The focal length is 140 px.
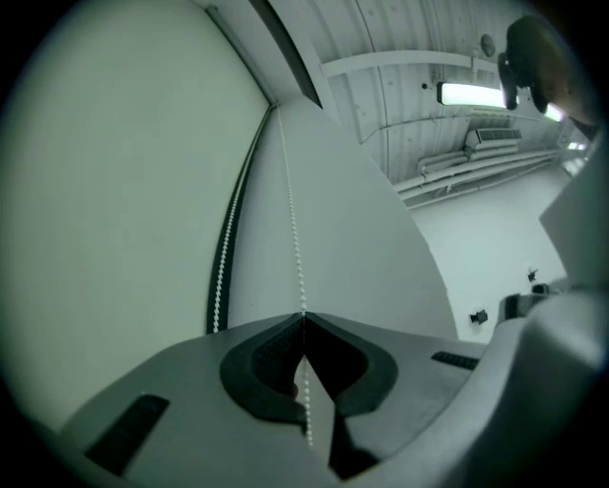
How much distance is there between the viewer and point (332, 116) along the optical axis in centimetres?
86.1

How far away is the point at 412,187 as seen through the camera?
1273 mm

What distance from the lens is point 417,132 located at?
102.6 centimetres

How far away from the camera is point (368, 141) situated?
45.87 inches

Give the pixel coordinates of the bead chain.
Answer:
(293, 229)

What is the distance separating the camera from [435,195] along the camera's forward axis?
4.618 ft

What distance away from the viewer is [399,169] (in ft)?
4.641

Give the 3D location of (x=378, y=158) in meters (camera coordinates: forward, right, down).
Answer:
(1.321, 0.799, -0.922)

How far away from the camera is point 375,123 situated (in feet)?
3.321

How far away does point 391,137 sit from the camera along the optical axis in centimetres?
111.6

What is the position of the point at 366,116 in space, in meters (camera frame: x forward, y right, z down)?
(0.965, 0.553, -1.127)
